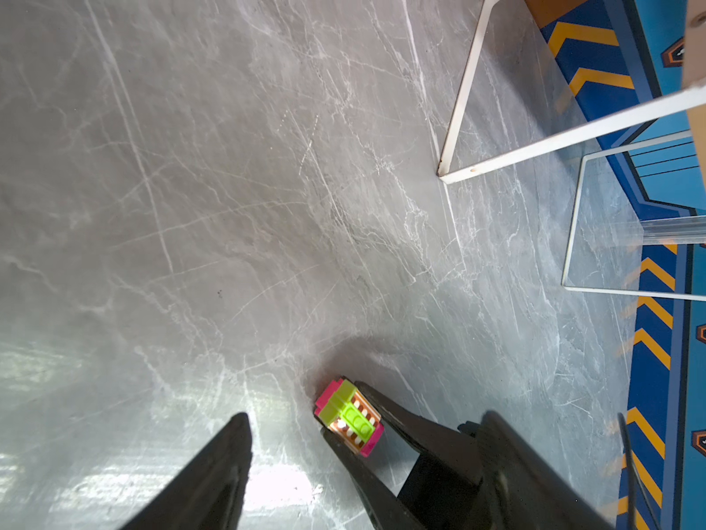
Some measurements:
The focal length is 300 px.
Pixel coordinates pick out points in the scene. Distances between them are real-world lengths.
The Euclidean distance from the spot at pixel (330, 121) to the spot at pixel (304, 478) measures 21.8 centimetres.
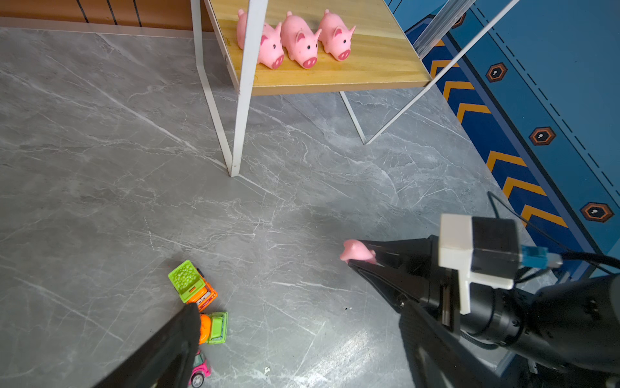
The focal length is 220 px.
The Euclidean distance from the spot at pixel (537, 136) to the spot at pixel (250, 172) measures 72.9 centimetres.
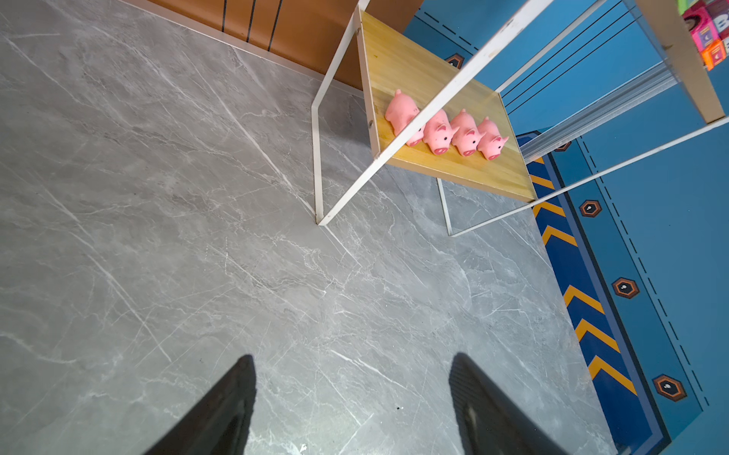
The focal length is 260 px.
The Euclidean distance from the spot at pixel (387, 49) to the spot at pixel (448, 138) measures 13.5 centimetres.
